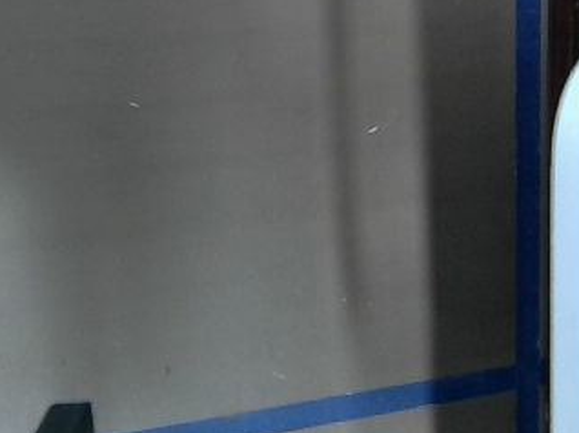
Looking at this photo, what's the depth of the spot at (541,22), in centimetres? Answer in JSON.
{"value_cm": 29.3}
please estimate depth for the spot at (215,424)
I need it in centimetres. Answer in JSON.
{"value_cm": 28.6}
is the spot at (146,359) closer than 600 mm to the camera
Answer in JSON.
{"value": true}
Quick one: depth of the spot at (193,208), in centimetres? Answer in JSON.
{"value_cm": 26.9}
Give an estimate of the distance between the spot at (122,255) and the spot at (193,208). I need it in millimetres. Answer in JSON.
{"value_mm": 27}
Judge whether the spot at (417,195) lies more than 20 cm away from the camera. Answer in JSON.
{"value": true}
